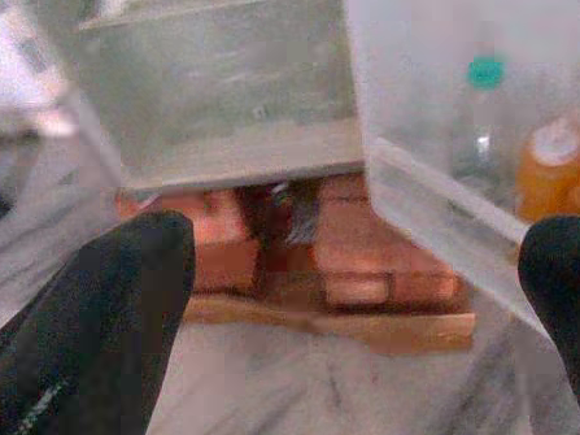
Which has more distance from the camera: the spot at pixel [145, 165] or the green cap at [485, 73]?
spot at pixel [145, 165]
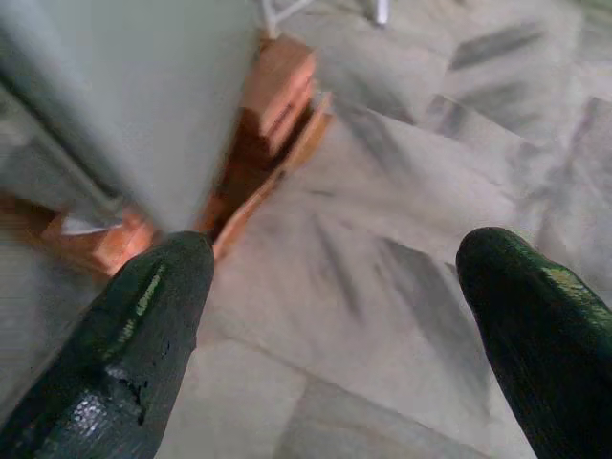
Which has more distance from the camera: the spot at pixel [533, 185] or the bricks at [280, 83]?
spot at pixel [533, 185]
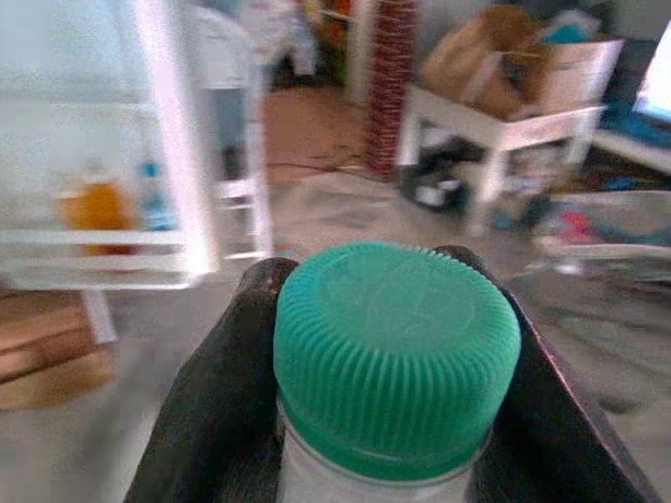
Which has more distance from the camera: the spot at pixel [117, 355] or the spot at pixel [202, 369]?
spot at pixel [117, 355]
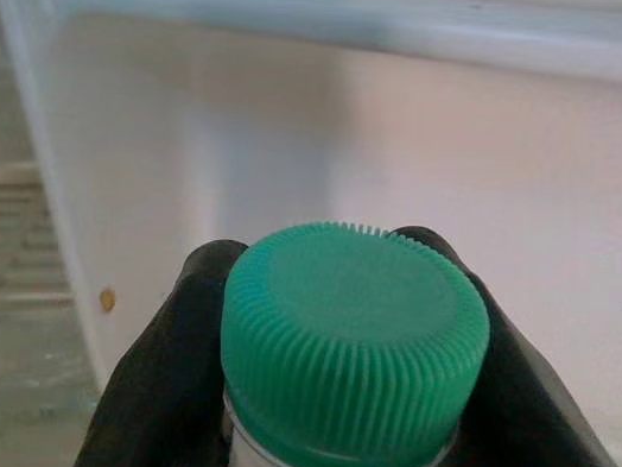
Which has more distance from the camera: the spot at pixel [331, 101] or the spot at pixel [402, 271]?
spot at pixel [331, 101]
